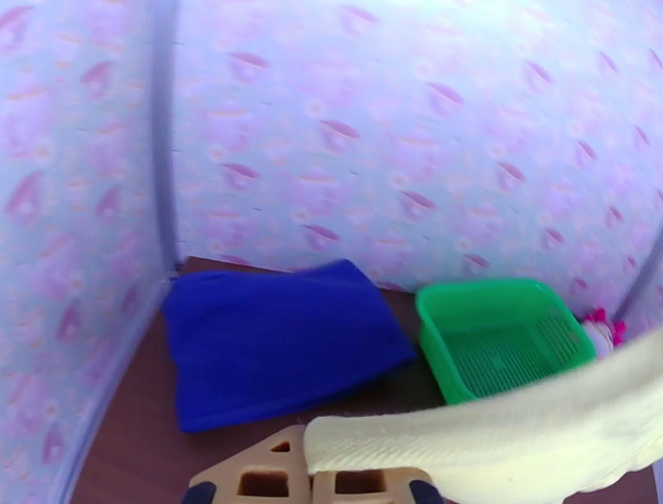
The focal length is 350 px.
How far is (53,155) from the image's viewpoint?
1.001 feet

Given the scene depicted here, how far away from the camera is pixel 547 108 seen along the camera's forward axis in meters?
0.481

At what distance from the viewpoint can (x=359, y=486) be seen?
2.69 inches

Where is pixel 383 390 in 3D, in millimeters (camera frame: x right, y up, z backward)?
(83, -217, -520)

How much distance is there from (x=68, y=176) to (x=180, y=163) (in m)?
0.262

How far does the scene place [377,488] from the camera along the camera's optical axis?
0.065 meters

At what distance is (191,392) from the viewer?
408mm

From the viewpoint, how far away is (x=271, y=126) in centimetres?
54.7

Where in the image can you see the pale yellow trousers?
(500, 432)

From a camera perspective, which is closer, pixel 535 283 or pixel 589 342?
pixel 589 342

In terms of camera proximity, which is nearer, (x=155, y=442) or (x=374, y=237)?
(x=155, y=442)

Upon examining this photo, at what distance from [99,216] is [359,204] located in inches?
17.17

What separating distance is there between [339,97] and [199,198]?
1.056 ft

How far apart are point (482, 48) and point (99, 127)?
58.5cm

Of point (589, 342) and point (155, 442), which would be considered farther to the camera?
point (589, 342)

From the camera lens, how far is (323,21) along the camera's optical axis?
17.35 inches

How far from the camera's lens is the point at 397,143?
21.71 inches

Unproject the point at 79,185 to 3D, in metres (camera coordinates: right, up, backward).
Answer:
(-0.337, 0.092, -0.373)
